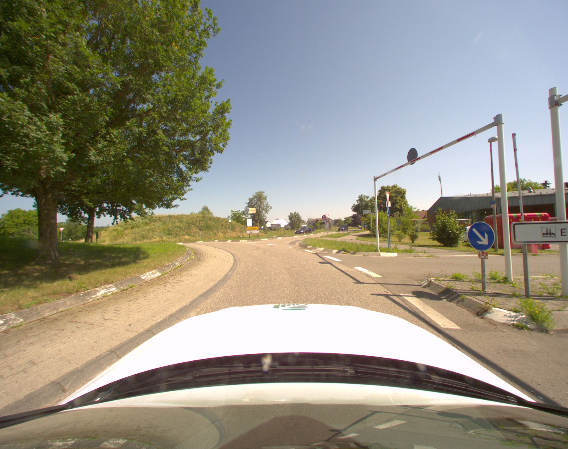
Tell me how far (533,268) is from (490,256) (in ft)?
9.69

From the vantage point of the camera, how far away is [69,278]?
554 cm

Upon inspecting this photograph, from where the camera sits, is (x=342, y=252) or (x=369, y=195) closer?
(x=342, y=252)

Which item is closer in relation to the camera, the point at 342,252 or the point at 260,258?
the point at 260,258

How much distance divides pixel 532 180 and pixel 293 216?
67556 millimetres

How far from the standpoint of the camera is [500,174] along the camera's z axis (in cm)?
493

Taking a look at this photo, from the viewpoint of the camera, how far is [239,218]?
60669mm

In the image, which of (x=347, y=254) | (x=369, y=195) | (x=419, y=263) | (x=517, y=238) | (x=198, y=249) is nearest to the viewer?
(x=517, y=238)

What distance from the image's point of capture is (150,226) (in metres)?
35.7

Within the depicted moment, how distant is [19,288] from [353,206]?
52.3 meters

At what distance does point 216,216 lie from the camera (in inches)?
1633

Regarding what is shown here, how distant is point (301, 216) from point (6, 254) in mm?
58296

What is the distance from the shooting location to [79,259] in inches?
285

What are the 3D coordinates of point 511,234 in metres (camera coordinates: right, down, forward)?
(4.24, 0.21, 4.04)

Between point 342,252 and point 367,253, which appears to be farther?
point 342,252

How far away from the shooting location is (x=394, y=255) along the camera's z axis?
10216 millimetres

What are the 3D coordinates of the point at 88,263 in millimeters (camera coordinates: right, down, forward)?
(-6643, 1322, 7087)

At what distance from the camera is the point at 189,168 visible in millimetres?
6545

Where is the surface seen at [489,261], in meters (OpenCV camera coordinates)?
(7.99, 1.48, 8.43)

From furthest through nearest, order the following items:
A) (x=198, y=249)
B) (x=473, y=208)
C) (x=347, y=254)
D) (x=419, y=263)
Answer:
1. (x=473, y=208)
2. (x=198, y=249)
3. (x=347, y=254)
4. (x=419, y=263)

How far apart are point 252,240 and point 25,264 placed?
16.7 m

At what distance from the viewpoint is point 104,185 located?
7.81m

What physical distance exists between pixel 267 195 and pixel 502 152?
2339cm
